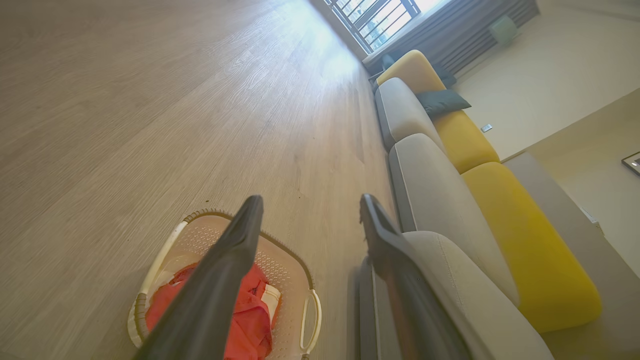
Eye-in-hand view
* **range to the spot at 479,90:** 3.016 m
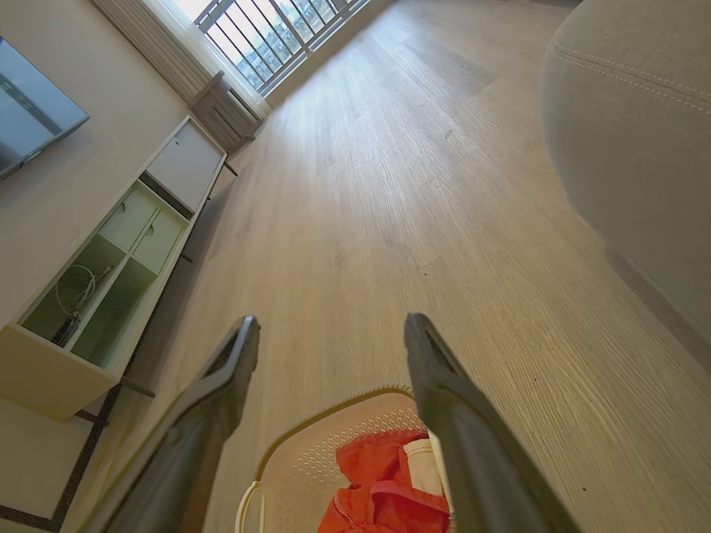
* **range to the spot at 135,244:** 1.503 m
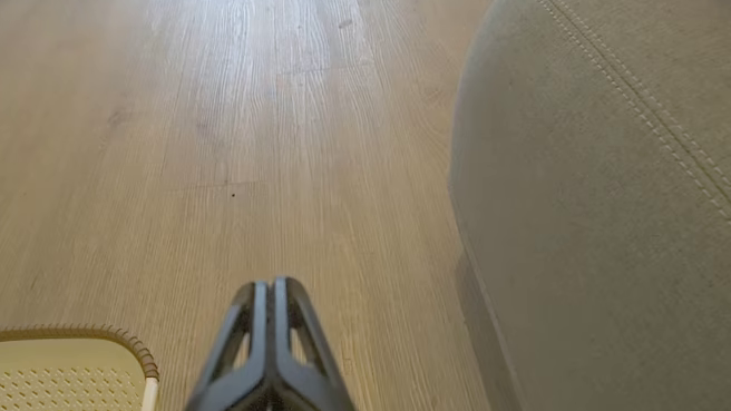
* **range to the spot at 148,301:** 0.619 m
